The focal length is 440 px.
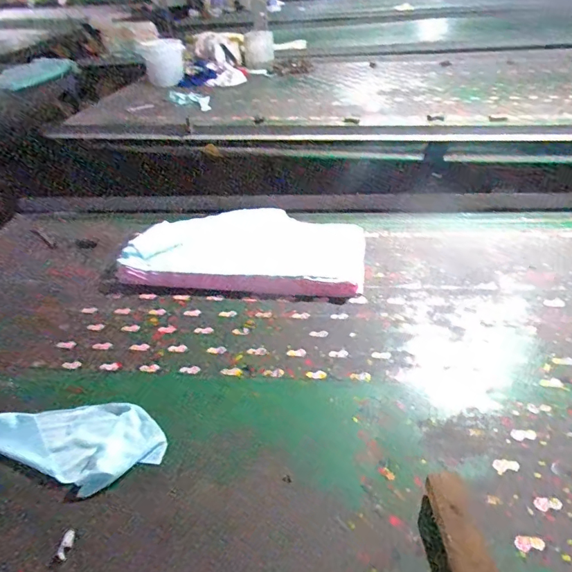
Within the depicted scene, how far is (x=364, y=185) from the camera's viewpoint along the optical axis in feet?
4.27

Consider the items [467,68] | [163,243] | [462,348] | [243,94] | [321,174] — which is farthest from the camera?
[467,68]

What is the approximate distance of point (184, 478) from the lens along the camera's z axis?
25.57 inches

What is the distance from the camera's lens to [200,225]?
1.09 m

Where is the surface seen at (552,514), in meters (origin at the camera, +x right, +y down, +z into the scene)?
(0.341, 0.291, 0.565)

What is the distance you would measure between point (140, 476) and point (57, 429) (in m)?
0.17

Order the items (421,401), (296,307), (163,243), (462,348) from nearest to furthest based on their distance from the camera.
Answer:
(421,401) < (462,348) < (296,307) < (163,243)

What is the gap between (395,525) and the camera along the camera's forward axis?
57.1cm

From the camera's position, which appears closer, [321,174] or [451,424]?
[451,424]

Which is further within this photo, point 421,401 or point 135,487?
point 421,401

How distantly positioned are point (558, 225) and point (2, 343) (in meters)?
1.25

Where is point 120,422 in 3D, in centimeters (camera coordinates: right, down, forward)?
(-26.0, 21.4, 69.6)

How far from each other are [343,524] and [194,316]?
488mm

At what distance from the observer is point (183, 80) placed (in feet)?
6.59

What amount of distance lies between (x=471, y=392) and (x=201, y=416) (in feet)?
1.44

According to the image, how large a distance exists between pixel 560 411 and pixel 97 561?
0.69 metres

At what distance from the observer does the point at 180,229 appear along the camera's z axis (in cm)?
107.8

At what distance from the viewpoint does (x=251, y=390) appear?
76.3 cm

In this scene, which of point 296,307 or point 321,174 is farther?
point 321,174

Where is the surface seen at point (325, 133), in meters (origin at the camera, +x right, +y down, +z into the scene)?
(0.135, -0.515, 1.501)

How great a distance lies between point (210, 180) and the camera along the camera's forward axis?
52.40 inches

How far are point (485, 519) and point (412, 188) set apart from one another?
979 mm

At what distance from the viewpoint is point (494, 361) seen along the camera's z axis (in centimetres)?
75.5
